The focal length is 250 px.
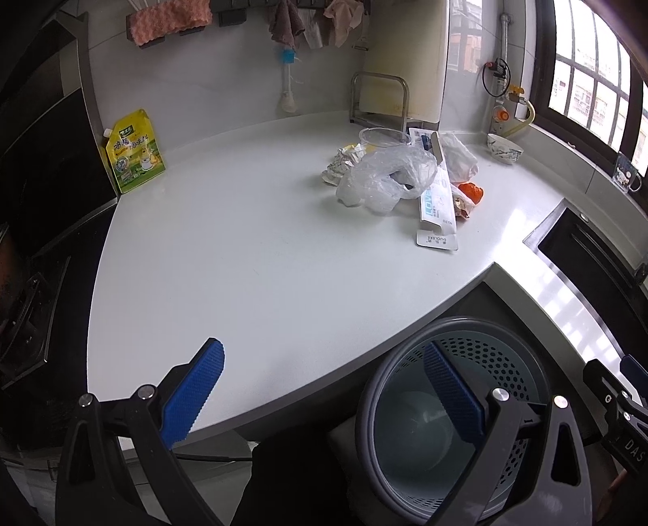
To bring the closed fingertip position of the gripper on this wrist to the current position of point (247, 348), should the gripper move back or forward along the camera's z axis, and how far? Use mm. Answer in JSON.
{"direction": "forward", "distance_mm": 61}

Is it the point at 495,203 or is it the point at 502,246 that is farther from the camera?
the point at 495,203

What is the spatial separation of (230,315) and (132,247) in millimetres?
223

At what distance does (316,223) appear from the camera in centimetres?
30.3

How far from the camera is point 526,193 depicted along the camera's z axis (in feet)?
1.322

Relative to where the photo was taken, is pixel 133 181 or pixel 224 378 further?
pixel 133 181

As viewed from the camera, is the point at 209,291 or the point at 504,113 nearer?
the point at 209,291

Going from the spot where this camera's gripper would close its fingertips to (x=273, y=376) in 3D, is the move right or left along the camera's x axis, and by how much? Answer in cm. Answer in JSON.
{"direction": "left", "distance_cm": 3.9}

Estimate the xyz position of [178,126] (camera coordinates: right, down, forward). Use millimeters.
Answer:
(-347, -345, 439)

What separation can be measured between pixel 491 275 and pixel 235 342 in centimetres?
30.7

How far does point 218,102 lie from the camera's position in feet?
1.485

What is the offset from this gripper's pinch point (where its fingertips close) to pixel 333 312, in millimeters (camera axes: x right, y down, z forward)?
(9, 2, 87)

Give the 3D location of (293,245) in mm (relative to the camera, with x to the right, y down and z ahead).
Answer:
(-34, -29, 276)

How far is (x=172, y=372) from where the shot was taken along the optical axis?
7.5 centimetres

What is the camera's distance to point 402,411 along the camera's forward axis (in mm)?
391

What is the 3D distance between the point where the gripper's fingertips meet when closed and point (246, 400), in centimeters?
9.2

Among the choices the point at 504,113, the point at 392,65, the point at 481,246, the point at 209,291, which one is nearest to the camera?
the point at 209,291

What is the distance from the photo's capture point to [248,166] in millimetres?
433

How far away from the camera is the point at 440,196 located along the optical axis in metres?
0.289

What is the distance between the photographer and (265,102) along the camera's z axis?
510mm

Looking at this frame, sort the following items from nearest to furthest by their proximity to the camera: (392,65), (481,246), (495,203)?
1. (481,246)
2. (495,203)
3. (392,65)

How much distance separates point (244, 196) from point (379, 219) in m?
0.202

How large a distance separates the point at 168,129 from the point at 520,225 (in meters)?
0.752

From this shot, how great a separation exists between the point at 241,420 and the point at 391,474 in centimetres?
35.3

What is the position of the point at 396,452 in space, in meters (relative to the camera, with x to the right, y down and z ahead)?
(0.130, 0.328, 0.346)

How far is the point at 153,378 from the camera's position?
16.5cm

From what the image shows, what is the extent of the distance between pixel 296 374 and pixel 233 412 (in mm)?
59
